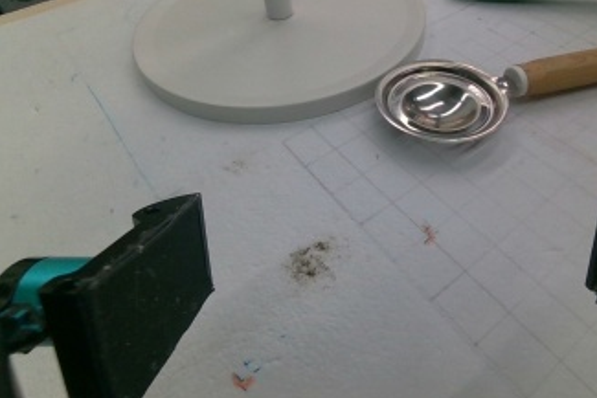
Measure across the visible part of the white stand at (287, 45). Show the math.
True size: about 19.6 cm
Edge pixels: (135, 45), (419, 45)
Size in pixels = 419 - 135 = 284 px
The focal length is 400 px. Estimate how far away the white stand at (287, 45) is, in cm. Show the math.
Distance from the camera = focal length * true size / size in pixels = 400 * 19.6 / 284 = 27.6 cm
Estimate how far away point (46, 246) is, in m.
0.188
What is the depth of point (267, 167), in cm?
21.3
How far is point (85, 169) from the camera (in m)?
0.218
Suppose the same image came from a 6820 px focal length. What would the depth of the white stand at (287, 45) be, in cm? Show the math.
Distance from the camera = focal length * true size / size in pixels = 6820 * 19.6 / 284 = 470.7 cm
